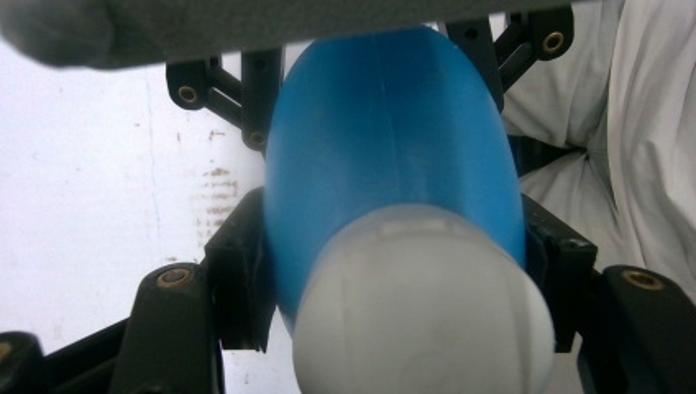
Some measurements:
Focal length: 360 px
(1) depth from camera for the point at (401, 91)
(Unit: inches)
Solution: 2.8 in
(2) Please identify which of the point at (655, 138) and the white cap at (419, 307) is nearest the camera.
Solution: the white cap at (419, 307)
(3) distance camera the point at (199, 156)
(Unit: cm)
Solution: 31.4 cm
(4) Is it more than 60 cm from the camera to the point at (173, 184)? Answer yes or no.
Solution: no
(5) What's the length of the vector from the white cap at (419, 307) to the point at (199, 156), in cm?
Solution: 29.9 cm
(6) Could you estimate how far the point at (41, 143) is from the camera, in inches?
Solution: 12.7 in
